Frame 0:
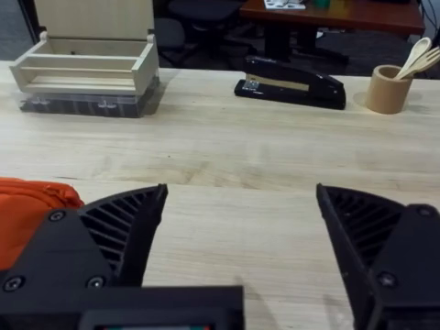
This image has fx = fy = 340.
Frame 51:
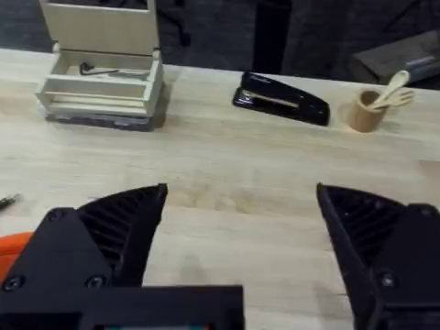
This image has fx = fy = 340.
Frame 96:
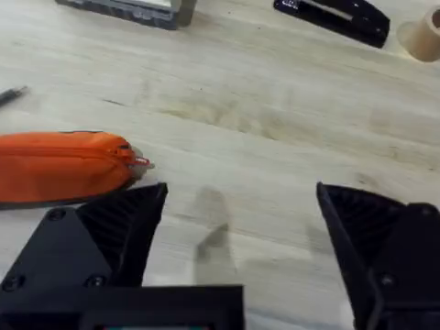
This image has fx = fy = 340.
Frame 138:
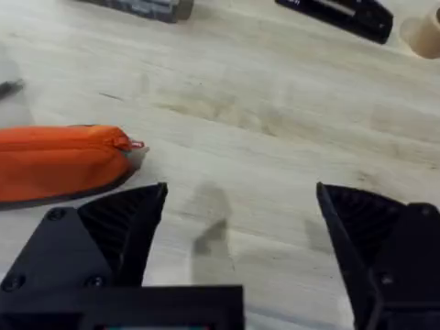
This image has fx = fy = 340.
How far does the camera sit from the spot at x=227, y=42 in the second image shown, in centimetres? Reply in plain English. 193.5 centimetres from the camera.
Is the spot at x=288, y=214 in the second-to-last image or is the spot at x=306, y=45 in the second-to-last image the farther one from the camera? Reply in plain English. I'd go with the spot at x=306, y=45 in the second-to-last image.
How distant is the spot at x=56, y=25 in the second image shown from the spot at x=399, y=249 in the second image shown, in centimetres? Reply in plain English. I get 63.5 centimetres.
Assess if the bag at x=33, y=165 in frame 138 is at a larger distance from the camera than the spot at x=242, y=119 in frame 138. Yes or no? no
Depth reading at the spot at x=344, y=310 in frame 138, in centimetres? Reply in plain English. Close to 39.4 centimetres.
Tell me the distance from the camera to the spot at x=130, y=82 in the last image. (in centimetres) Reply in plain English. It's 47.7 centimetres away.
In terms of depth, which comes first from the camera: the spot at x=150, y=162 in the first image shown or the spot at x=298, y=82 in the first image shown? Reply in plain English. The spot at x=150, y=162 in the first image shown is closer to the camera.
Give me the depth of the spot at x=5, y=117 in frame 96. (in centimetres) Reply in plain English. Roughly 47.9 centimetres.
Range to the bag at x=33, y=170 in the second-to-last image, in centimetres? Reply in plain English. Depth: 37.8 centimetres.
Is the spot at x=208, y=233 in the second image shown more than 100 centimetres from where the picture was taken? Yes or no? no
